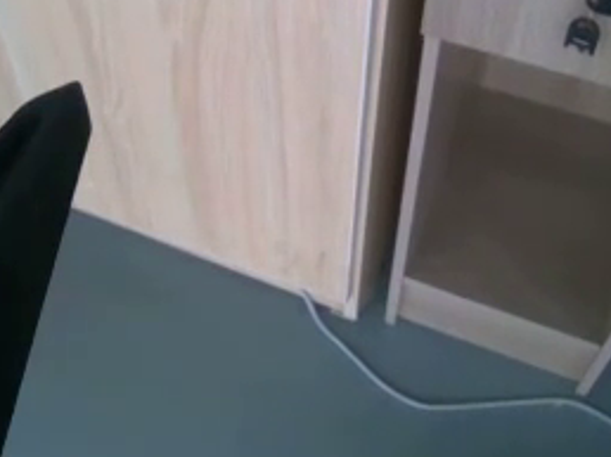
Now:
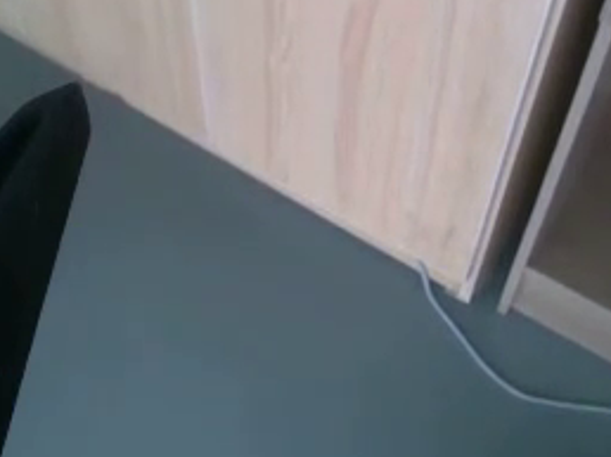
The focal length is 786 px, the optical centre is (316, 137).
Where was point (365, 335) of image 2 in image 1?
[255, 373]
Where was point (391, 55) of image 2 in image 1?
[226, 92]
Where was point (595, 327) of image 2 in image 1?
[481, 325]
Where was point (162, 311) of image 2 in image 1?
[36, 388]
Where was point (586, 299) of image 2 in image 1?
[466, 299]
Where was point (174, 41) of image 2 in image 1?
[2, 101]
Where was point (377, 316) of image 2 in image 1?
[265, 350]
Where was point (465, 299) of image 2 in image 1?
[351, 317]
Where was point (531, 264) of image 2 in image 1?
[408, 273]
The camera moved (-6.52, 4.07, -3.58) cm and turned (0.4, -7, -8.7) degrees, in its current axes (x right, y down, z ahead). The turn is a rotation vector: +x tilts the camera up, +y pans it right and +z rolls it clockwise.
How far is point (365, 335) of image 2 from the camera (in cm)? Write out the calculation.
Same point in image 1: (255, 373)
Lens distortion: small
Corrected for the turn = (255, 373) rotated by (-0.4, 7, 8.7) degrees = (315, 373)
Parallax in x = 315 - 365 = -50 px
Pixels from centre = 315 - 316 = -1 px
Depth = (focal length * move right - pixels from centre * move ahead) / parallax = (786 * (-6.52) - (-1) * (-3.58)) / (-50) = (-5124.72 - 3.58) / (-50) = -5128.3 / (-50) = 102.6 cm
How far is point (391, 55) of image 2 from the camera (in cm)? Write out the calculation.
Same point in image 1: (226, 92)
Lens distortion: small
Corrected for the turn = (226, 92) rotated by (-0.4, 7, 8.7) degrees = (329, 92)
Parallax in x = 329 - 391 = -62 px
Pixels from centre = 329 - 316 = 13 px
Depth = (focal length * move right - pixels from centre * move ahead) / parallax = (786 * (-6.52) - 13 * (-3.58)) / (-62) = (-5124.72 - (-46.54)) / (-62) = -5078.18 / (-62) = 81.9 cm
